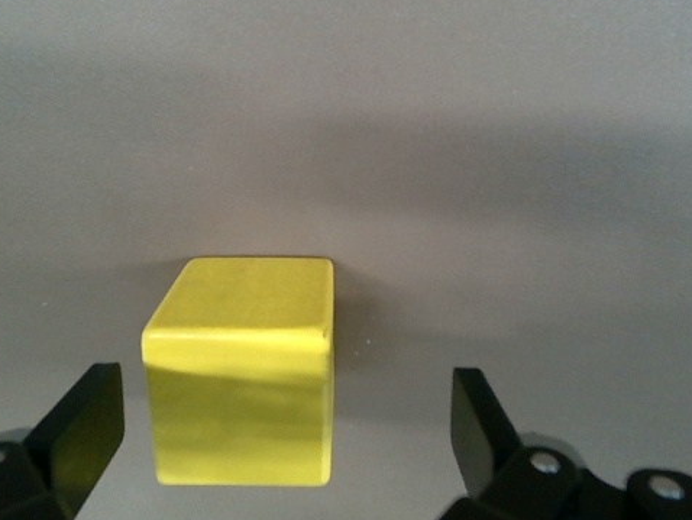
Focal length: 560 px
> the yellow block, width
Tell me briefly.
To grasp the yellow block, the gripper must open about 1.9 inches.
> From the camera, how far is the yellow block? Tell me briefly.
Along the camera's viewing axis, the yellow block is 5.6 inches out.
